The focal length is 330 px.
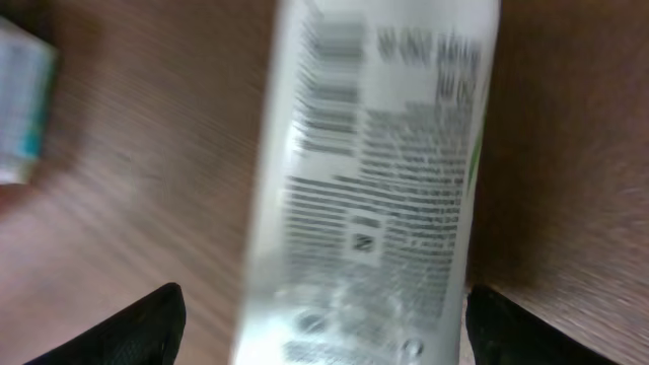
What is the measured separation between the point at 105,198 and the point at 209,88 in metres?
0.080

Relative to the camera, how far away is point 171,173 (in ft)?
0.470

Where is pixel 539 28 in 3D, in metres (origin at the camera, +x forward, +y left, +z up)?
(0.092, -0.062, 0.043)

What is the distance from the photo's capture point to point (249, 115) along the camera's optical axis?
0.127 m

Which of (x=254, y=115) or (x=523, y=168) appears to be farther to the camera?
(x=254, y=115)

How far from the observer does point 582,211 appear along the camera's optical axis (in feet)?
0.304

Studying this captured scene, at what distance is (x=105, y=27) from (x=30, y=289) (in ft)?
0.506

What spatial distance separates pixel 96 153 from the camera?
6.23 inches

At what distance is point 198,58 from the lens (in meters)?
0.133

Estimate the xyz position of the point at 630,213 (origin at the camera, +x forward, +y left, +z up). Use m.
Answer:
(0.089, -0.084, -0.009)

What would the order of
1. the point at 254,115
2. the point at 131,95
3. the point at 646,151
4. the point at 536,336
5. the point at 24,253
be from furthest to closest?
1. the point at 24,253
2. the point at 131,95
3. the point at 254,115
4. the point at 646,151
5. the point at 536,336

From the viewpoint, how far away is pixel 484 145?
0.100m

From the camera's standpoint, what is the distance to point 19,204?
0.183 metres

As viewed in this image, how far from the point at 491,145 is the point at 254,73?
0.284 ft

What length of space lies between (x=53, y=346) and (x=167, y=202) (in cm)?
12.7

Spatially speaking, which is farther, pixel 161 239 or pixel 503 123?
pixel 161 239

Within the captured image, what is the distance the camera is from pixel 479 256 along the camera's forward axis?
0.103m
